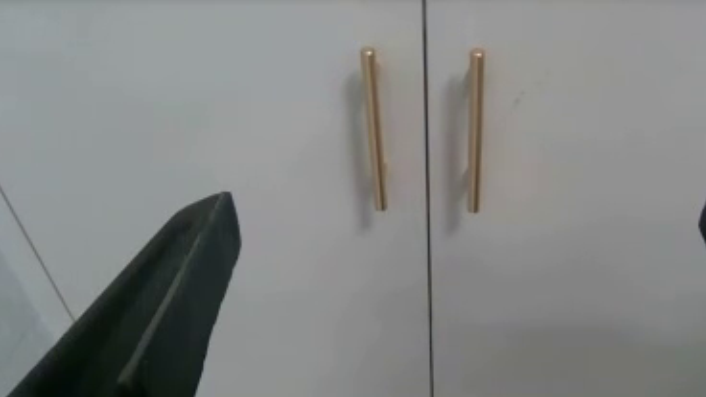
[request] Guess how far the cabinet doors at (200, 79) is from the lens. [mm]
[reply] 531
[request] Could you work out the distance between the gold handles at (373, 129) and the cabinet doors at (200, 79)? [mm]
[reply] 147
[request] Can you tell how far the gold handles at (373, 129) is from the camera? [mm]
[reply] 501
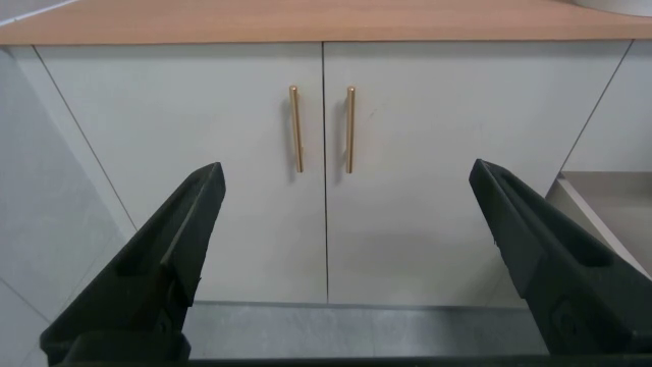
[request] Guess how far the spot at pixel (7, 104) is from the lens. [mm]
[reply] 464
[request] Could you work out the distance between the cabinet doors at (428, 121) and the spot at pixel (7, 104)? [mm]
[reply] 618
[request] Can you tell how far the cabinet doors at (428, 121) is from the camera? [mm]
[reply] 524
